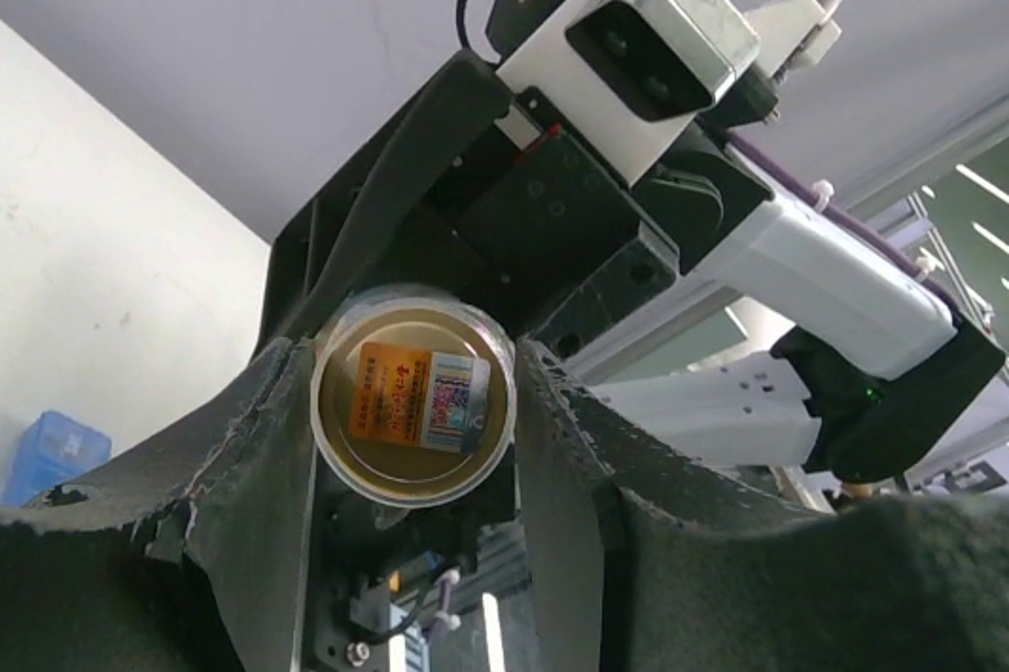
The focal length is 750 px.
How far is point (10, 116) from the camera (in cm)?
50.7
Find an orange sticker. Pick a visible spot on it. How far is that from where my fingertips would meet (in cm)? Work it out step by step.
Where the fingertips would meet: at (415, 357), depth ~ 14.9 cm
Orange sticker: at (390, 381), depth ~ 14.1 cm
Forward = object depth - fingertip depth = 14.1 - 14.9 = -0.8 cm
Right of the fingertips ~ -0.5 cm
Down from the fingertips ~ 0.4 cm
Straight-line distance = sqrt(forward**2 + right**2 + down**2) = sqrt((-0.8)**2 + (-0.5)**2 + 0.4**2) = 1.0 cm
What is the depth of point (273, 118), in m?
0.67
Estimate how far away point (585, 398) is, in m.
0.11
